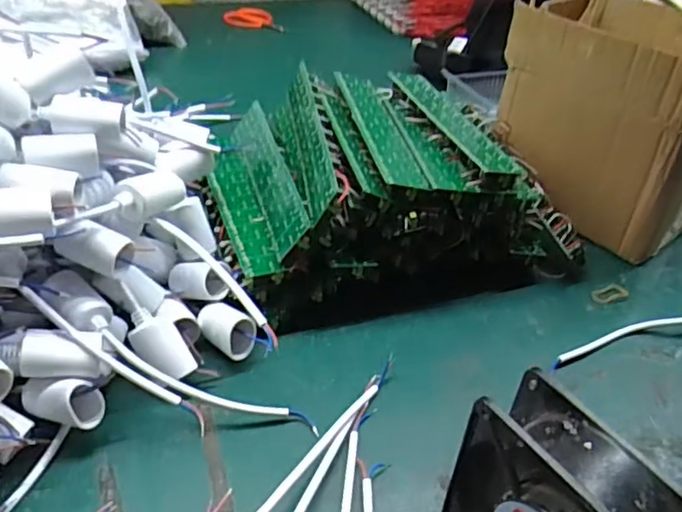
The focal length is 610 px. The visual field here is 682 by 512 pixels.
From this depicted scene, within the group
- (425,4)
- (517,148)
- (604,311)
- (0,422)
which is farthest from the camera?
(425,4)

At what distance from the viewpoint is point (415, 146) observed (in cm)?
51.0

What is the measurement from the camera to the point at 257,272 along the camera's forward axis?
447mm

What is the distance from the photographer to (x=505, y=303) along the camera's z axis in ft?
1.715

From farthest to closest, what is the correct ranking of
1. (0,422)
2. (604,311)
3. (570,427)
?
(604,311) → (0,422) → (570,427)

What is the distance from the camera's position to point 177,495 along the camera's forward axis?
36.2 cm

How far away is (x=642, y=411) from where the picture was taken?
1.412ft

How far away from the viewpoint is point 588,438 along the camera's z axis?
268 millimetres

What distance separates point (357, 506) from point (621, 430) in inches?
7.88

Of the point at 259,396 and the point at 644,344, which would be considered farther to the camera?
the point at 644,344

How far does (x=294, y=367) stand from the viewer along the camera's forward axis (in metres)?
0.445

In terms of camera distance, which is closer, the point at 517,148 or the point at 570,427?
the point at 570,427

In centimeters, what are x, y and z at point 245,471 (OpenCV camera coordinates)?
(-5.8, 13.2, 37.3)

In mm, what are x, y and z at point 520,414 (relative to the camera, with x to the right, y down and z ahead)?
(88, 78, 295)

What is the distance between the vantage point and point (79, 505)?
35.2cm

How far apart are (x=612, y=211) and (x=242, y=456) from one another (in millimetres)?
389

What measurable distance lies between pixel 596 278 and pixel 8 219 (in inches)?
18.24

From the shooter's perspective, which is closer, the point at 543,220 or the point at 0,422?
the point at 0,422

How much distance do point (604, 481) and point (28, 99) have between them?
0.390 meters

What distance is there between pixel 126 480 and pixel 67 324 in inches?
3.94

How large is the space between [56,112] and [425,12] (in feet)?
2.545

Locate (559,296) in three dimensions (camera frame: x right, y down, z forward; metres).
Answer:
(0.194, 0.036, 0.535)

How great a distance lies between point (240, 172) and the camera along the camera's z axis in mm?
546
